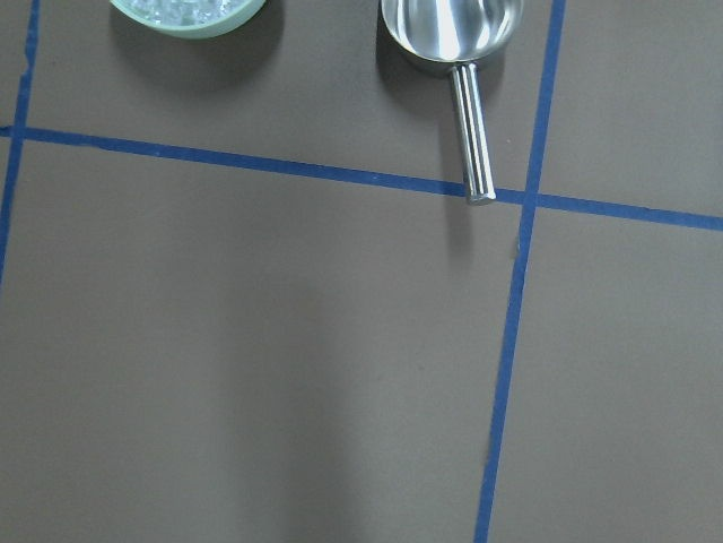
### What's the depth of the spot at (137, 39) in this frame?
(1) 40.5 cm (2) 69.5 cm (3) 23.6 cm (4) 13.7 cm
1

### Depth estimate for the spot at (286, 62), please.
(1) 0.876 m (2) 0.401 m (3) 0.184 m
2

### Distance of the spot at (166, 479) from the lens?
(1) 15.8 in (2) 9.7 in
1

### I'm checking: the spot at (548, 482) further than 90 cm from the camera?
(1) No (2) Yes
1

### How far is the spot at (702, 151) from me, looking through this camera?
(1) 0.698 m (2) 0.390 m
2

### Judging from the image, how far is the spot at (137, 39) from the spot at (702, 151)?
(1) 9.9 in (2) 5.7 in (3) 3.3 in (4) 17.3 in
4

